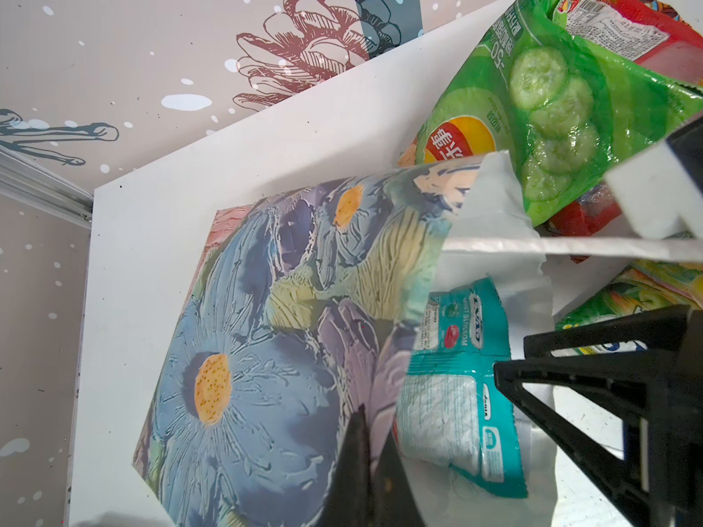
**Question:** please estimate depth for pixel <227, 445>
Report lengths in m.
**Answer:** 0.129

**Question:** please estimate depth for pixel <594, 110>
Report lengths in m.
**Answer:** 0.187

**Question:** please estimate depth for pixel <71, 147>
Report lengths in m.
**Answer:** 0.467

**Question:** please estimate depth for pixel <336, 113>
Report lengths in m.
**Answer:** 0.427

**Question:** please estimate depth for pixel <420, 64>
Report lengths in m.
**Answer:** 0.412

